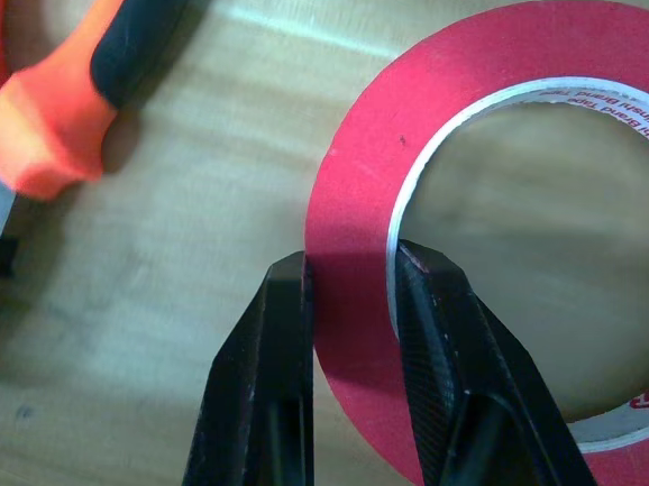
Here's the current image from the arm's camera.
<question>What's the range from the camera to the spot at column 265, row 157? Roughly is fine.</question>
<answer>11 cm</answer>
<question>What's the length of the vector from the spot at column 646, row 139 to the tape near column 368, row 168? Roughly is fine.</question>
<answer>7 cm</answer>
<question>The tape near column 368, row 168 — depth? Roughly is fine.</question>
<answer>9 cm</answer>
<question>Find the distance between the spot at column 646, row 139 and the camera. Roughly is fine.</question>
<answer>11 cm</answer>
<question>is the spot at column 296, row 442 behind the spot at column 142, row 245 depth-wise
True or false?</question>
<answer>False</answer>
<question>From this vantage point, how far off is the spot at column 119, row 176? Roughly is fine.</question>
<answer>10 cm</answer>
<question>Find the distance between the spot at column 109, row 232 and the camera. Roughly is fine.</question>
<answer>11 cm</answer>
